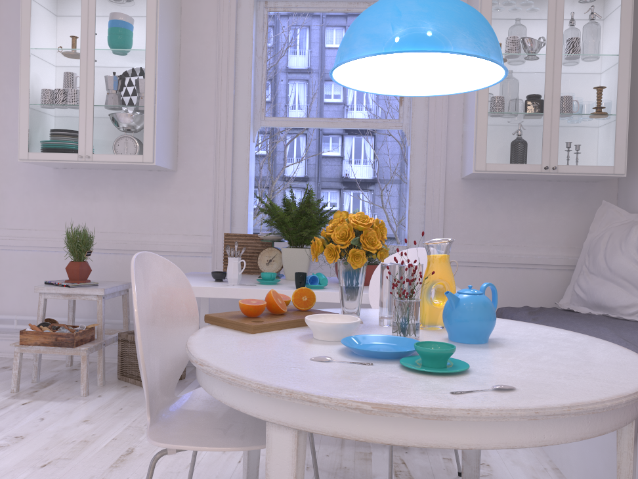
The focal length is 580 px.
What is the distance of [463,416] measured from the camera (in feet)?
3.16

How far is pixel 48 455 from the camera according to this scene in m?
2.27

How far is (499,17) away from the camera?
3.17 meters

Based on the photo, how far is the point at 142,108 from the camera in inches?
131

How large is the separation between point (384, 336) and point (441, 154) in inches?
92.3

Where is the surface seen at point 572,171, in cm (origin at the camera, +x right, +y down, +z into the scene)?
(138, -37, 316)

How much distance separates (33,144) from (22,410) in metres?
1.52

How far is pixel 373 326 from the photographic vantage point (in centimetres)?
172

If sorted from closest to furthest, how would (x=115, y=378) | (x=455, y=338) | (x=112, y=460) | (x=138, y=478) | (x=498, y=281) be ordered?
1. (x=455, y=338)
2. (x=138, y=478)
3. (x=112, y=460)
4. (x=115, y=378)
5. (x=498, y=281)

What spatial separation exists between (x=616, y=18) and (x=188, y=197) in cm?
268

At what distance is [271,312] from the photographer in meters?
1.73

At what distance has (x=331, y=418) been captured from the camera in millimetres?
1030

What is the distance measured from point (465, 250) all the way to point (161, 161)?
192 centimetres

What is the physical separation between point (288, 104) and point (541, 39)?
157 cm

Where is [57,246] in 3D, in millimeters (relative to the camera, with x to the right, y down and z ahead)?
(-1695, 47, 3786)

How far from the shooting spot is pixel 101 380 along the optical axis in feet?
10.5

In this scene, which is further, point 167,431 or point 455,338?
point 455,338

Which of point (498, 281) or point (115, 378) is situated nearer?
point (115, 378)

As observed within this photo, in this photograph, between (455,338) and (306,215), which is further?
(306,215)

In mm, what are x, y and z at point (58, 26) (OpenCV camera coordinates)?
(-1503, -1225, 3364)

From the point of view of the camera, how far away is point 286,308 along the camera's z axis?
176 cm

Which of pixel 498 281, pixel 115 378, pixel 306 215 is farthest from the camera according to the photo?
pixel 498 281

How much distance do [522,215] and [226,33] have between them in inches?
85.4
